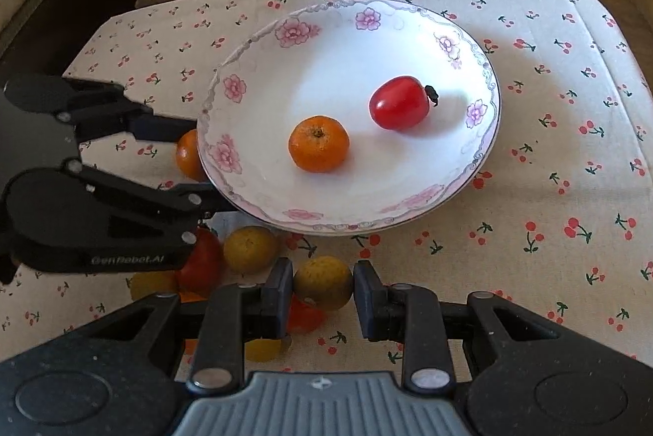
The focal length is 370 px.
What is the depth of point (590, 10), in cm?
24.9
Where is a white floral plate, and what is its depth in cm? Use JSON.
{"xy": [324, 59], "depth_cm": 26.5}
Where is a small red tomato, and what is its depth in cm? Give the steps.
Position in the image: (401, 102)
Opposite edges: (376, 123), (423, 86)
Apparent size = √((423 - 376)² + (123 - 86)²) = 60 px
True size ≈ 3.5 cm
Distance = focal length × true size / apparent size = 370 × 3.5 / 60 = 21.6 cm
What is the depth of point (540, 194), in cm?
19.1
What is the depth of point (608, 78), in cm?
21.4
